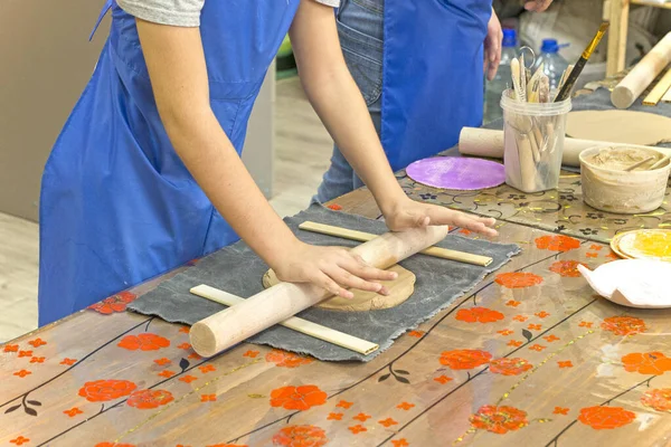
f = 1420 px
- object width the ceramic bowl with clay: 0.13 metres
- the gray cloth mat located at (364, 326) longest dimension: 0.52 metres
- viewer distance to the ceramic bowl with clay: 2.13 metres
